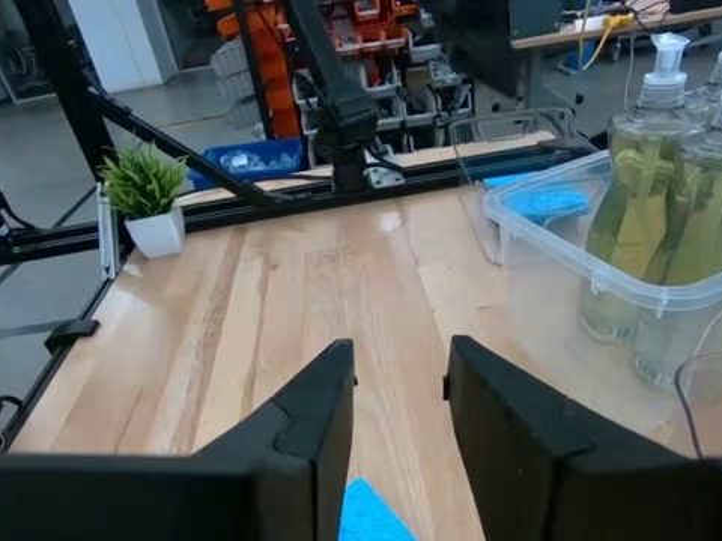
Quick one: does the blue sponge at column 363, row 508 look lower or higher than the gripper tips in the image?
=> lower
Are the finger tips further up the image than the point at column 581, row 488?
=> yes
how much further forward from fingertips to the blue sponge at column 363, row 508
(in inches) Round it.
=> 6 in
